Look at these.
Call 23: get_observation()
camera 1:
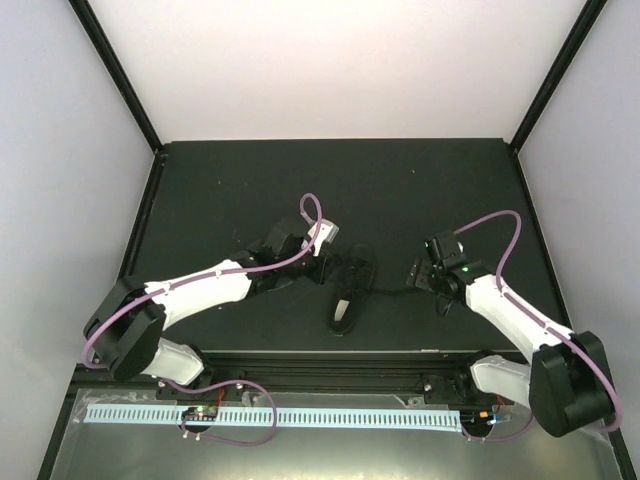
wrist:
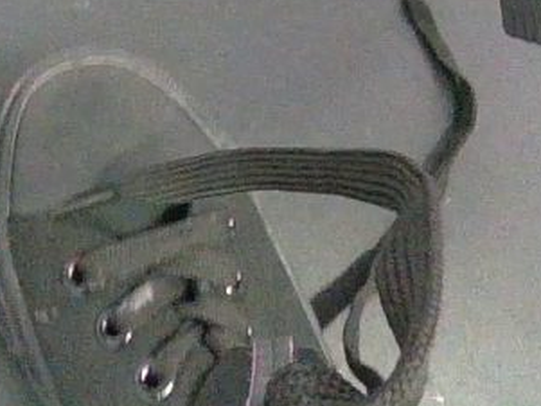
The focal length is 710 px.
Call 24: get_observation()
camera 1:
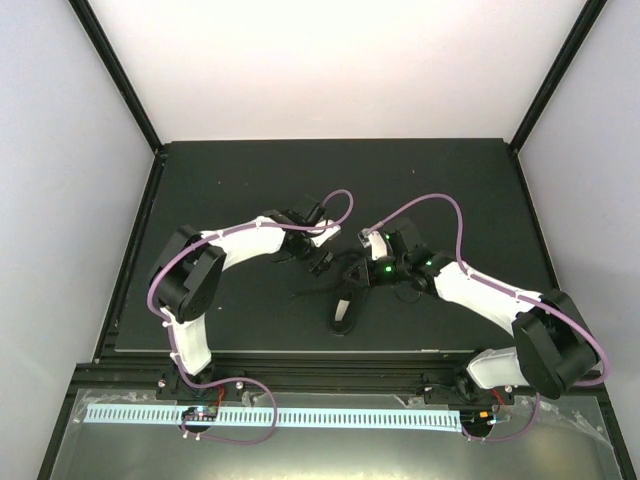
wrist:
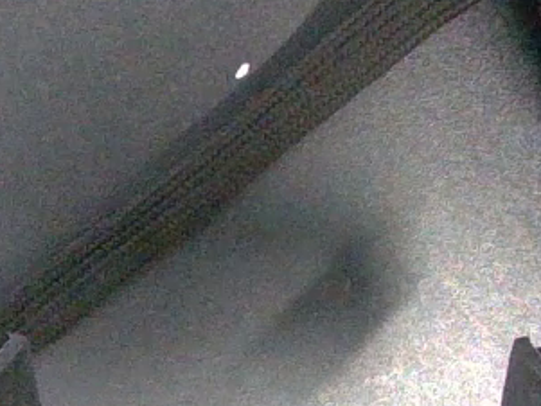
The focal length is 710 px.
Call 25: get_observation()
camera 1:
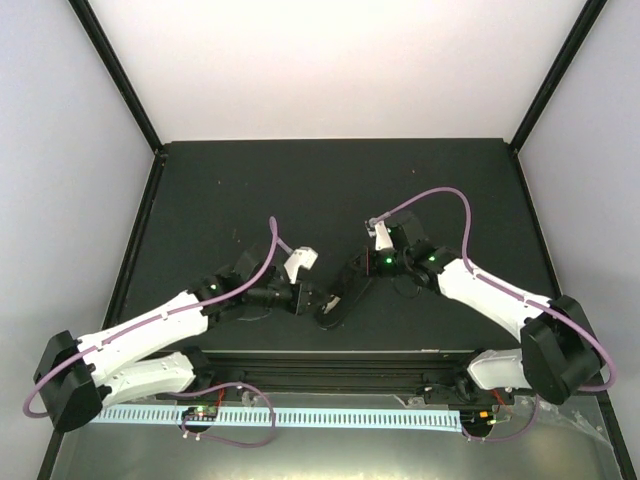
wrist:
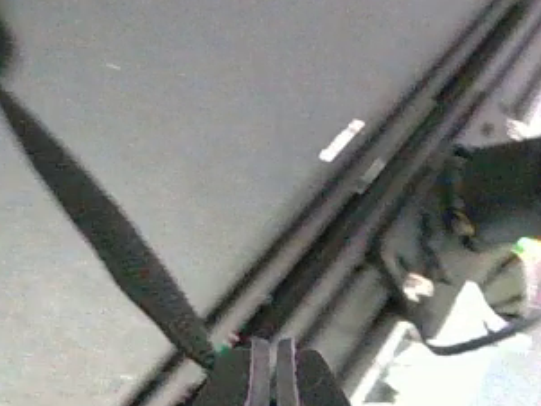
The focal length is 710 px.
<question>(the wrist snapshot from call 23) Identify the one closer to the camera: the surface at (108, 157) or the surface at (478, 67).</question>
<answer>surface at (108, 157)</answer>
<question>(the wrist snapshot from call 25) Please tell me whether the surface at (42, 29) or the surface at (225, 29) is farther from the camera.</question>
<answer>surface at (225, 29)</answer>
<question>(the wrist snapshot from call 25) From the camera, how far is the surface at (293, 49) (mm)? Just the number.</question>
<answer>370</answer>
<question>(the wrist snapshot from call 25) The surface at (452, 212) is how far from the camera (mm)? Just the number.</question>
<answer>433</answer>
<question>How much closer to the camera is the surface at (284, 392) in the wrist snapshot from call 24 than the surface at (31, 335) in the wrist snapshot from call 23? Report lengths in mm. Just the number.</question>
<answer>64</answer>
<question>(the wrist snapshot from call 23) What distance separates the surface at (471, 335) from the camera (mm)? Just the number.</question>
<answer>282</answer>
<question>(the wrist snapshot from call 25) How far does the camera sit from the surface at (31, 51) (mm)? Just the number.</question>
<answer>262</answer>
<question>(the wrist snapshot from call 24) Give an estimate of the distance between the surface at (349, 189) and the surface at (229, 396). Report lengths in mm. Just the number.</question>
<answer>41</answer>
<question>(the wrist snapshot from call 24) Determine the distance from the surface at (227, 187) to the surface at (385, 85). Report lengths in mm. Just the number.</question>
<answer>31</answer>
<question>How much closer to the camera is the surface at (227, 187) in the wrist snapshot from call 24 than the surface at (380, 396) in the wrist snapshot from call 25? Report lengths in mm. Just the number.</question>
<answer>262</answer>
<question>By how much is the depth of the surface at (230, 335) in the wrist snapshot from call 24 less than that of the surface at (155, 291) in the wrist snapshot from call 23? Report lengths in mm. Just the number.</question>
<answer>67</answer>
